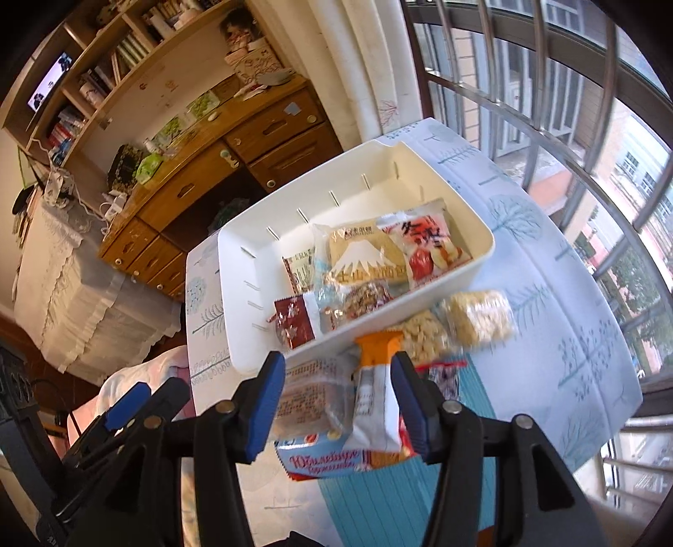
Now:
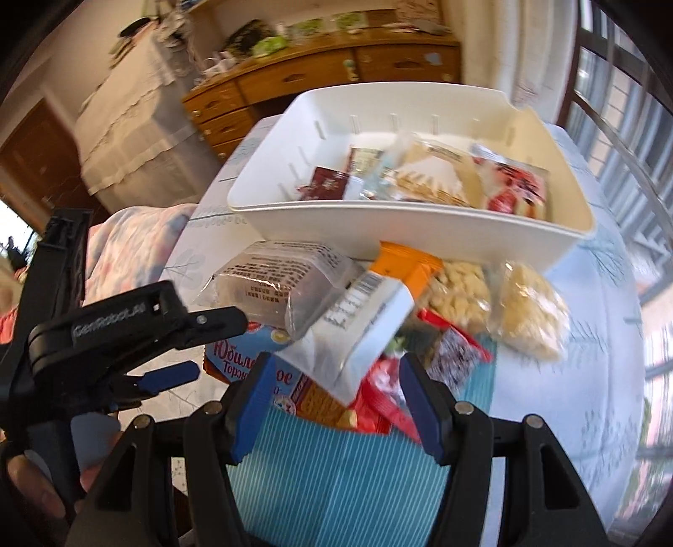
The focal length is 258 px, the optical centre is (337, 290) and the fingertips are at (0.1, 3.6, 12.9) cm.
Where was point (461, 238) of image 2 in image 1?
[405, 309]
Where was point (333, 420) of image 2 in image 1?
[395, 459]
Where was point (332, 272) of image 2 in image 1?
[337, 376]
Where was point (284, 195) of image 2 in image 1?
[262, 331]
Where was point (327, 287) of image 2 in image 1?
[341, 388]
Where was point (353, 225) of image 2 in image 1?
[333, 343]
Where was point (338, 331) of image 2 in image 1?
[370, 417]
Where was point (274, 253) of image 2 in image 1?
[292, 386]
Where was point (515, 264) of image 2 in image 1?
[450, 300]
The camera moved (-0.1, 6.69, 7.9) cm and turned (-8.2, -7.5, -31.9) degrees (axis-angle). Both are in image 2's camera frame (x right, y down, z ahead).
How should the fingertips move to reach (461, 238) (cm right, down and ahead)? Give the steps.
In image 1: (405, 309)
Lens distortion: too large to triangulate
Estimated depth ≈ 17.2 cm
Right of the camera ≈ 9.1 cm
Down from the camera ≈ -3.8 cm
Offset = (right, down, depth) - fingertips = (9.1, -3.8, 17.2) - (0.1, 3.6, 12.9) = (9.0, -7.4, 4.3) cm
Is that point where the fingertips would close? no
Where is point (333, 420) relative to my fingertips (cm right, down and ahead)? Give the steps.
In image 1: (395, 459)
Lens distortion: too large to triangulate
Estimated depth ≈ 15.7 cm
Right of the camera ≈ -0.3 cm
Down from the camera ≈ 8.8 cm
Offset = (right, down, depth) - fingertips = (-0.3, 8.8, 15.7) - (0.1, 3.6, 12.9) = (-0.4, 5.2, 2.8) cm
Is that point where the fingertips would close? no
